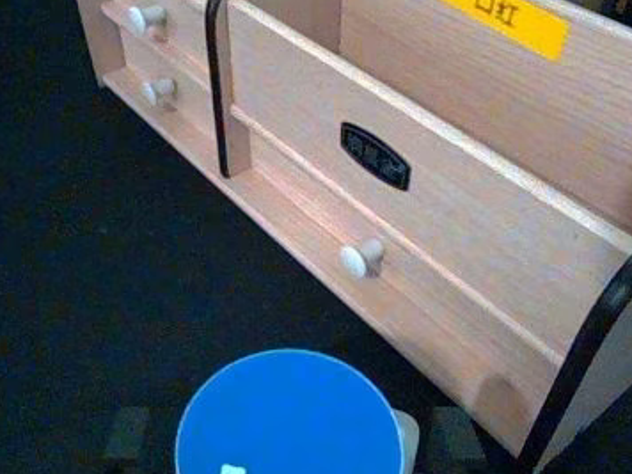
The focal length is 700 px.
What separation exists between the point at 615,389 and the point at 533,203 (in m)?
0.08

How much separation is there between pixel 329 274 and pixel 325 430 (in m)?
0.11

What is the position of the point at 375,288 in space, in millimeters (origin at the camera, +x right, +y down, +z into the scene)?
(21, 19, 260)

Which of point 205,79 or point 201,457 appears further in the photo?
point 205,79

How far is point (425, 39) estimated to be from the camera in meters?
0.26

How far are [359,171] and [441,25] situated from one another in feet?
0.21

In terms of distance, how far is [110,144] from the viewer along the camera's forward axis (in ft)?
1.08

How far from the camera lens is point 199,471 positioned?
0.16 metres

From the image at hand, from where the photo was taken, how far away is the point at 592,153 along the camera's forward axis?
227 mm

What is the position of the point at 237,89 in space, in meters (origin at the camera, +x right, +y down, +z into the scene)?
(-0.031, -0.057, 0.267)

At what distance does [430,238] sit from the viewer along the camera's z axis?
21.7 cm

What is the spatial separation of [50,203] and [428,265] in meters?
0.17

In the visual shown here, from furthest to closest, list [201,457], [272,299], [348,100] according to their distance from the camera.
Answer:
[272,299], [348,100], [201,457]

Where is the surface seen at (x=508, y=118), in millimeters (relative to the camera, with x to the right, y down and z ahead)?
(66, -41, 247)

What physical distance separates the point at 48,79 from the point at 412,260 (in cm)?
23.8

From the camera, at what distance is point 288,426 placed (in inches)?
6.44

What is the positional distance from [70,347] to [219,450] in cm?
11.6

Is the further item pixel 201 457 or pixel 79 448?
pixel 79 448

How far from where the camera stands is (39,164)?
320 mm

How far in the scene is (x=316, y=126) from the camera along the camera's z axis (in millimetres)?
237

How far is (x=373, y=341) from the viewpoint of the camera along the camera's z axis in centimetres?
25.9

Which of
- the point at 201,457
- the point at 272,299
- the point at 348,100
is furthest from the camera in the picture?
the point at 272,299

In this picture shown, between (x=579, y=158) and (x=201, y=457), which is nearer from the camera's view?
(x=201, y=457)
